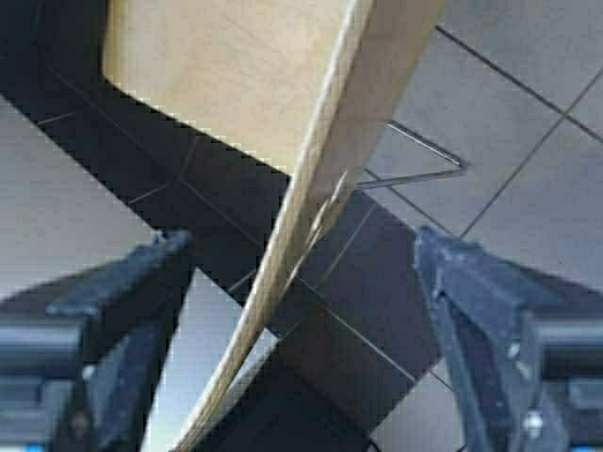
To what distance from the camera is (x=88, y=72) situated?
4.216ft

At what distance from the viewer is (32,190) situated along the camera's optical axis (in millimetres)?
1067

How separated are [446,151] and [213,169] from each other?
485mm

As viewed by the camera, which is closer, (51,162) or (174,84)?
(174,84)

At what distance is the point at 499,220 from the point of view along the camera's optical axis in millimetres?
1023

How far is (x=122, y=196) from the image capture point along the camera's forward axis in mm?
1182

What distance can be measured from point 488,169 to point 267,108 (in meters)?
0.455

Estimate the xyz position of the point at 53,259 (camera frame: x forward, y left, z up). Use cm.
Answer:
(99.8, 45.2, -8.4)

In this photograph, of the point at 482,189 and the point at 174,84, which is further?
the point at 482,189

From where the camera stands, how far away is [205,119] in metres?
0.731

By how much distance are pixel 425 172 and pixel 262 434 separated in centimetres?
64.2

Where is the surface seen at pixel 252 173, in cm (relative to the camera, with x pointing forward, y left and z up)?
(119.7, 14.8, 6.9)

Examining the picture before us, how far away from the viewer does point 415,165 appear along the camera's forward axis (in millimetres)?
1051

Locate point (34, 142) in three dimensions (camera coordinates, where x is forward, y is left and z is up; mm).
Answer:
(1141, 552, 124)

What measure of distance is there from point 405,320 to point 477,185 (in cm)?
31.8

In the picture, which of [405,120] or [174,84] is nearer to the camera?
[174,84]

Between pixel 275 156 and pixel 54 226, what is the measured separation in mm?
531

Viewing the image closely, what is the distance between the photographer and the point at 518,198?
3.266ft

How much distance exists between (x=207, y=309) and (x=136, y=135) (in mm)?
430

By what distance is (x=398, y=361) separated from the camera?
1236 mm

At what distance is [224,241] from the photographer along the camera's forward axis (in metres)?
1.244
